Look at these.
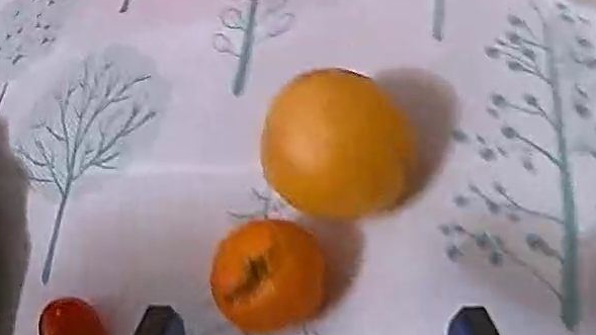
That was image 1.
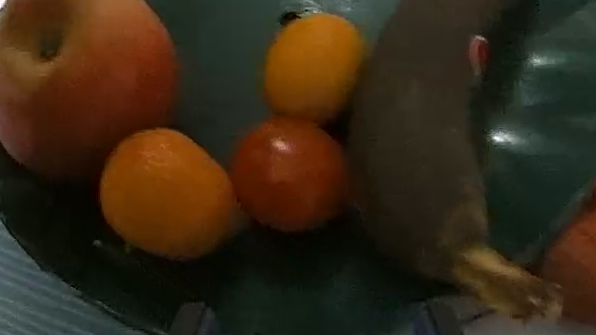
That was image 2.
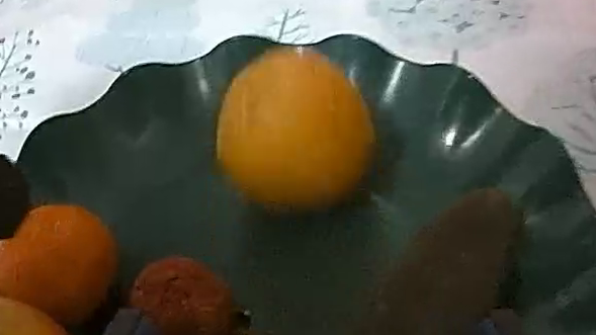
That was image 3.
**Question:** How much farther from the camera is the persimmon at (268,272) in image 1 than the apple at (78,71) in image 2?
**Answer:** 2.6 centimetres

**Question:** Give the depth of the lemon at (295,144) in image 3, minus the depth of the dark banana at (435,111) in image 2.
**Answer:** 3.2 centimetres

